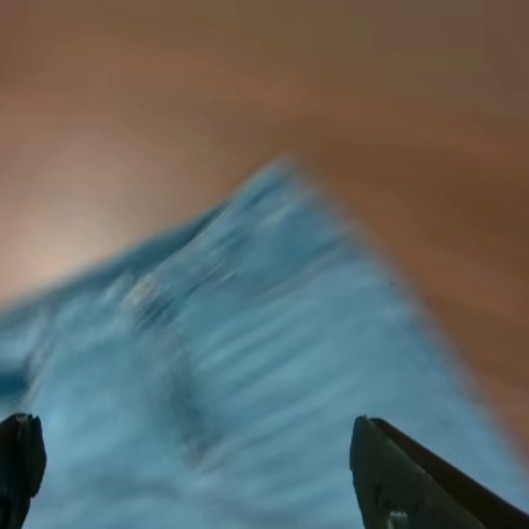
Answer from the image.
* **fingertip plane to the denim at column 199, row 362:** 0.270 m
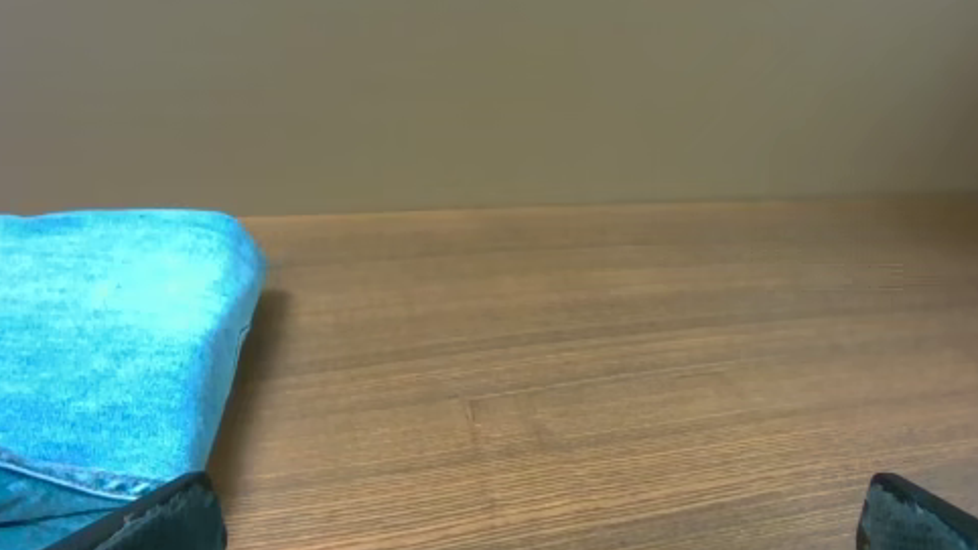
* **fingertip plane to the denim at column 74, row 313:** 0.223 m
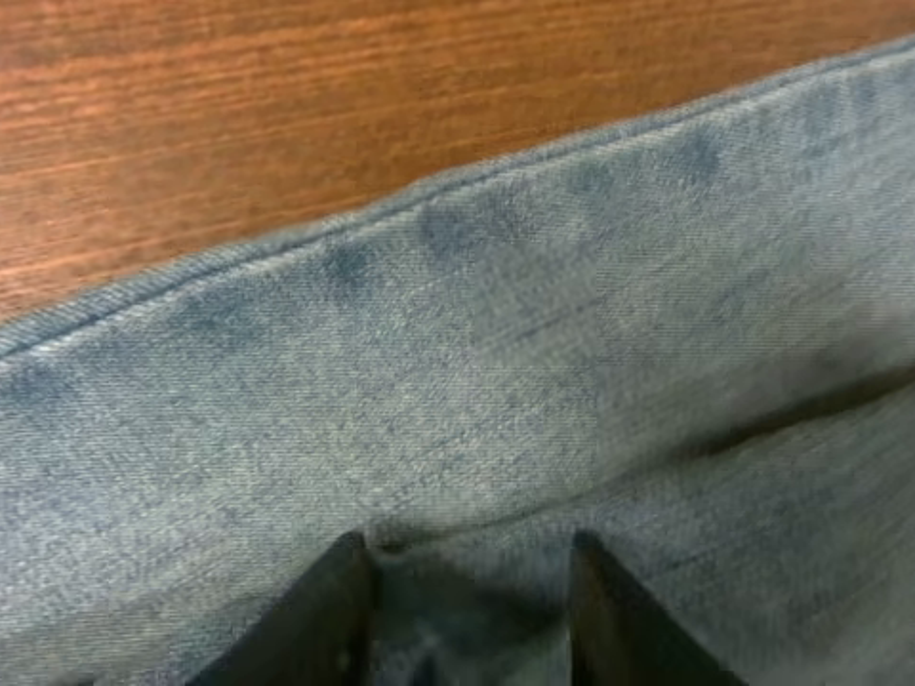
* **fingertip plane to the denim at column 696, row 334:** 0.033 m
